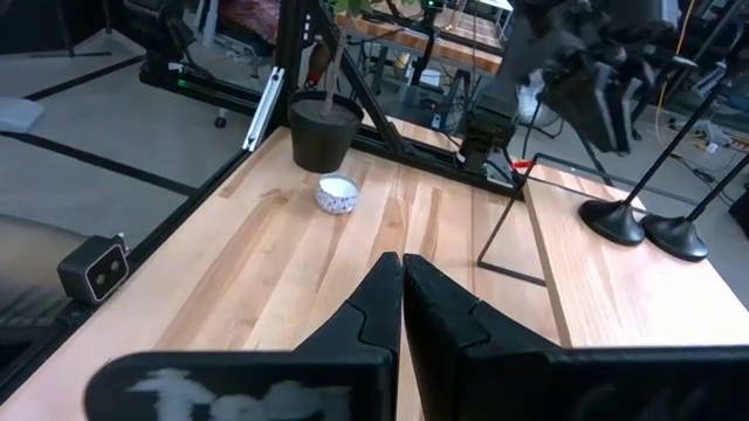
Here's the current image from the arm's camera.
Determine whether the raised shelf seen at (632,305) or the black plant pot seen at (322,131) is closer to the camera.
the raised shelf
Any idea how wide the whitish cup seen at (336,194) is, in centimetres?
approximately 5.9 cm
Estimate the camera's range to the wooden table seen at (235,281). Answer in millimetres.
approximately 419 mm
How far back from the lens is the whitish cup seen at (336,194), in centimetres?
approximately 53.1 cm
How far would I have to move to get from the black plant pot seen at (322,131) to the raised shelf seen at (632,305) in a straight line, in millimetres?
approximately 426 mm
